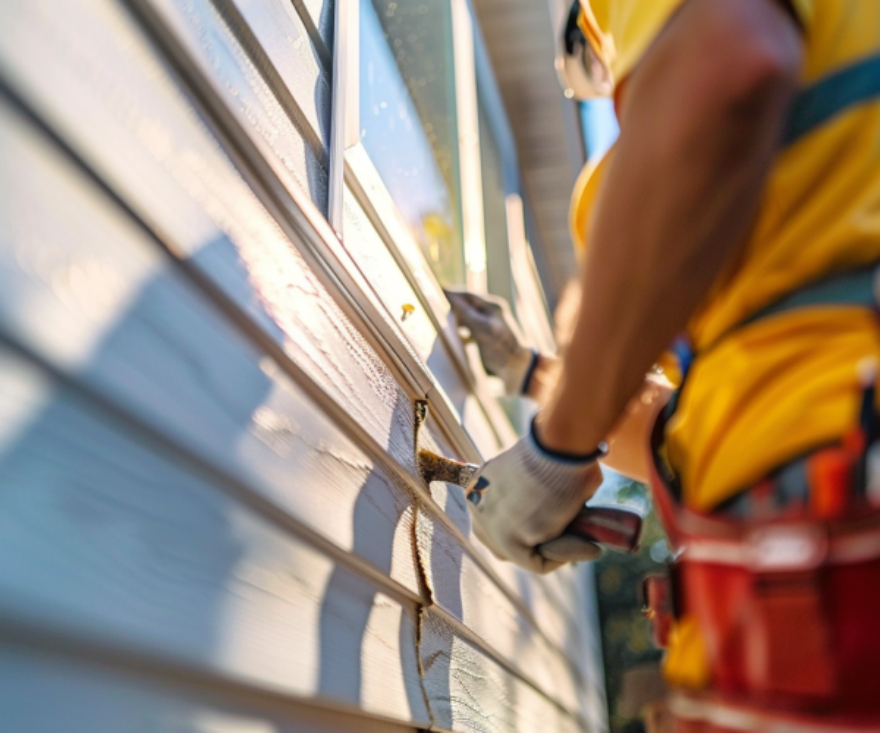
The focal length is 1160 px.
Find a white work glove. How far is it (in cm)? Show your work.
Location: (534, 505)
Edges: (519, 565), (533, 424)
Span in pixels = √((533 - 519)² + (565 - 424)²) = 142 px
Actual span ≈ 12.0 cm
Depth = focal length × actual span / span in pixels = 1160 × 12.0 / 142 = 98.0 cm
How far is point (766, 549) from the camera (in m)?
0.784
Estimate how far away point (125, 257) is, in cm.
82.5
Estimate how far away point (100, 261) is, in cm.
80.6
